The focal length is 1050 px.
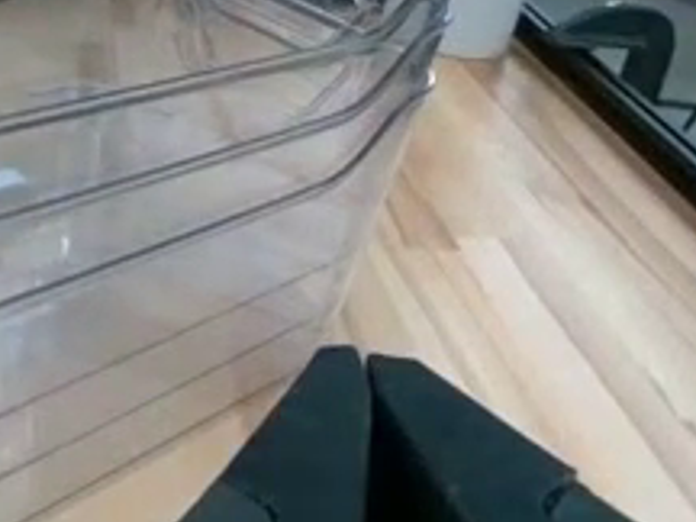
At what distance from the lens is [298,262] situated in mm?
334

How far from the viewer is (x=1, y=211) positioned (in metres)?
0.213

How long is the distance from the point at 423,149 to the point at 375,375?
0.480 metres

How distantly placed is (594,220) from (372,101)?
262 millimetres

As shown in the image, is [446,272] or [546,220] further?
[546,220]

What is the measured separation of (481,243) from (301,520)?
0.430 metres

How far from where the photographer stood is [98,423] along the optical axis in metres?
0.293

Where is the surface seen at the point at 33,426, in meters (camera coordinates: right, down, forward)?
(-0.082, 0.043, 0.270)

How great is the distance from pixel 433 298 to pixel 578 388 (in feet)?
0.227

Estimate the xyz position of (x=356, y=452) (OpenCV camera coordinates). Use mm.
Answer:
(0, 14, 80)

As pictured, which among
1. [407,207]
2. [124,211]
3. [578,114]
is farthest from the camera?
[578,114]

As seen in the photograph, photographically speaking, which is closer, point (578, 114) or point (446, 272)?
point (446, 272)

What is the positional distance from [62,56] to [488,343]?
0.702 ft

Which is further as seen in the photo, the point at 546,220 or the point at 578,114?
the point at 578,114

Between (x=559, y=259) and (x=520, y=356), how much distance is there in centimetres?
9.2

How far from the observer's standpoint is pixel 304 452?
0.079m

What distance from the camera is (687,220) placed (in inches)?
22.39

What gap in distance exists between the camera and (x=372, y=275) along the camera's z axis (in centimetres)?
44.3

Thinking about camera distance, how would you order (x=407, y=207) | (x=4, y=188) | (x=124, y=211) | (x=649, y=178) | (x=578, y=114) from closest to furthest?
(x=4, y=188), (x=124, y=211), (x=407, y=207), (x=649, y=178), (x=578, y=114)

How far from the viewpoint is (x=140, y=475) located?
312 millimetres

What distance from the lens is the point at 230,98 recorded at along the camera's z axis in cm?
26.0

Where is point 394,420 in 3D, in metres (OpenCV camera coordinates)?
(0.004, 0.013, 0.087)

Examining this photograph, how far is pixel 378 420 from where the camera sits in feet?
0.290
